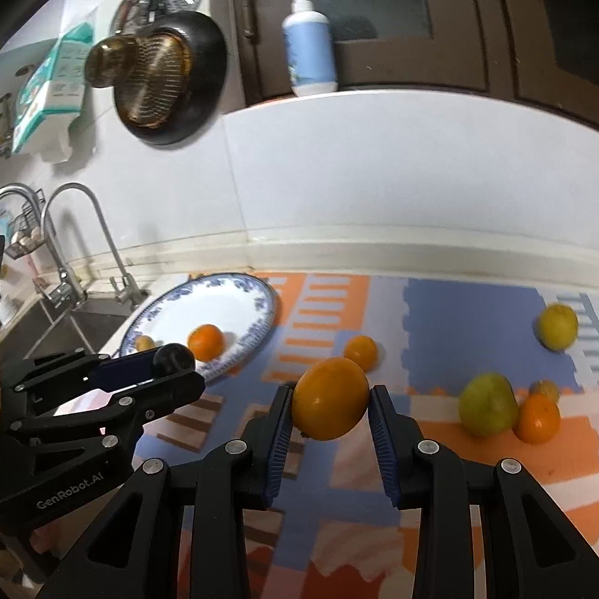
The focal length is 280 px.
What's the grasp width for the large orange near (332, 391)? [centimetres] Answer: About 3.5cm.
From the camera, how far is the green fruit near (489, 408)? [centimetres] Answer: Maybe 16.5cm.
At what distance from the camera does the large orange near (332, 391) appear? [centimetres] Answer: Estimated at 10.6cm.
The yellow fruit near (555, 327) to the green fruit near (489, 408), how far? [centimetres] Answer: Straight line: 13.8cm.
